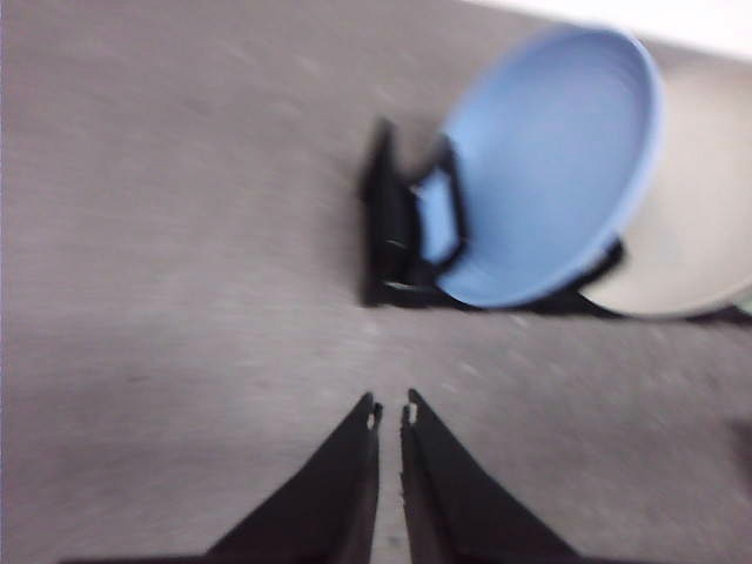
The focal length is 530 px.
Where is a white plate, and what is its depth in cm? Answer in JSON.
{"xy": [687, 263], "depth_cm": 39.3}
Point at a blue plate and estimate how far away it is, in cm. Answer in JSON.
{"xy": [555, 132], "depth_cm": 37.7}
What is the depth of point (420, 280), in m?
0.39
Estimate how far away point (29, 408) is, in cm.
30.3
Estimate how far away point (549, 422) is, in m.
0.38
